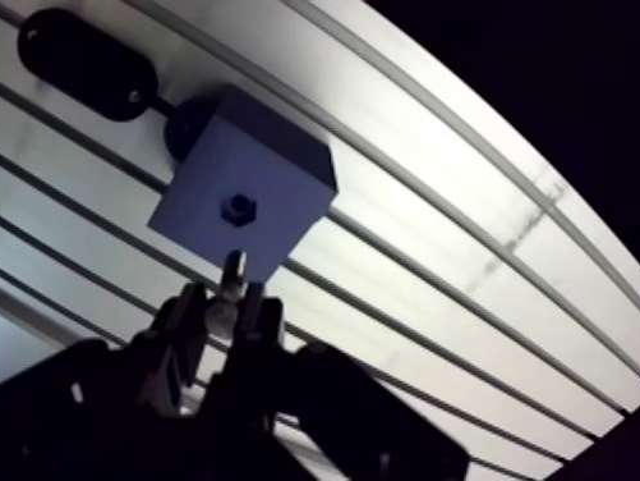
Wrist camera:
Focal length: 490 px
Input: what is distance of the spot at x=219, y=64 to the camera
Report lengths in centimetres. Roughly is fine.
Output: 28 centimetres
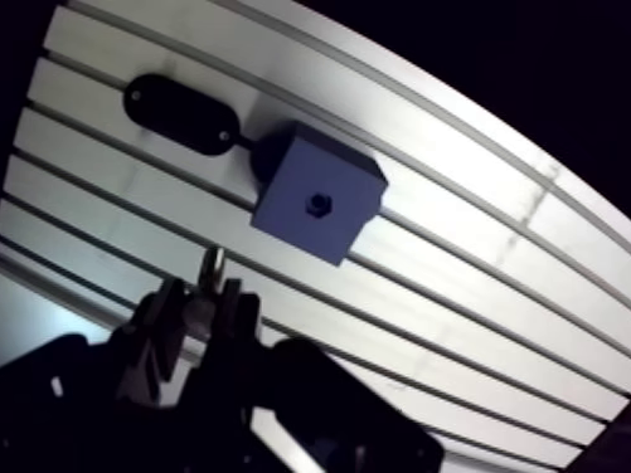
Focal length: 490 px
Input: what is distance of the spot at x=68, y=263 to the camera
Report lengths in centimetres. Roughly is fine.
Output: 44 centimetres
